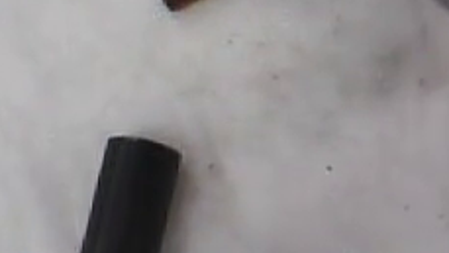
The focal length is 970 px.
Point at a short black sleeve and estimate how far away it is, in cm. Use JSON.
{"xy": [128, 212], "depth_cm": 21.3}
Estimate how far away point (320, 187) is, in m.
0.23
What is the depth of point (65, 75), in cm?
23.6
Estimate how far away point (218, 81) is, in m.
0.24
